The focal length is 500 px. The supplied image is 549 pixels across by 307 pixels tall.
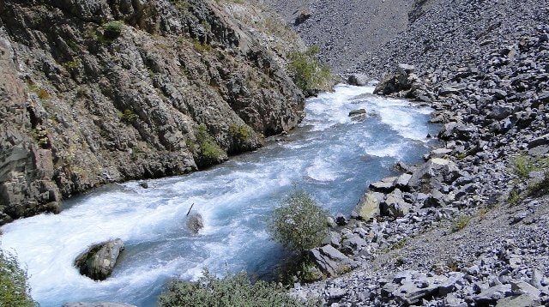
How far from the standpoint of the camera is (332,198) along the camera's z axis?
2314 centimetres

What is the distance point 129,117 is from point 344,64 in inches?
1421

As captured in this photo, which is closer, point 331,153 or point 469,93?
point 331,153

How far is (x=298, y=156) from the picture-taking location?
2867cm

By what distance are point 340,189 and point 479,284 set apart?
13.2 metres

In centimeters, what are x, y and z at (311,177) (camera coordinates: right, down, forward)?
(188, 123, 2542)

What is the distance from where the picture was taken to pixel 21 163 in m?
21.0

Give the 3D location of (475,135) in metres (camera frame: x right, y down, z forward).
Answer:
(11.19, -1.03, 28.03)

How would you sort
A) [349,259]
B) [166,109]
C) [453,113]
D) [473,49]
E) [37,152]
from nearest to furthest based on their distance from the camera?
1. [349,259]
2. [37,152]
3. [166,109]
4. [453,113]
5. [473,49]

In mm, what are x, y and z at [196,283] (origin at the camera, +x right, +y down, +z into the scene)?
(-2079, 3442, 13352)

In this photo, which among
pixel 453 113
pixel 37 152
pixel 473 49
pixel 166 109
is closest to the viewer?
pixel 37 152

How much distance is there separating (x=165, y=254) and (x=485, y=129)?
1937cm

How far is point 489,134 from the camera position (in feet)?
89.1

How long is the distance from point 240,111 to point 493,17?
29655mm

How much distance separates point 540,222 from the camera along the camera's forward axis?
1367 centimetres

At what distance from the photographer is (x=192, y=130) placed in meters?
28.1

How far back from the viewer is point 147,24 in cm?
3003

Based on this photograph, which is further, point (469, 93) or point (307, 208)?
point (469, 93)

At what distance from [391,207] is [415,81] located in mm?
23337

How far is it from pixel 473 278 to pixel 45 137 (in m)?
18.6

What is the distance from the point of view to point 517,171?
19.3m

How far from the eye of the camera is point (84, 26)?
88.5ft

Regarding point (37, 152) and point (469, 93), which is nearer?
point (37, 152)
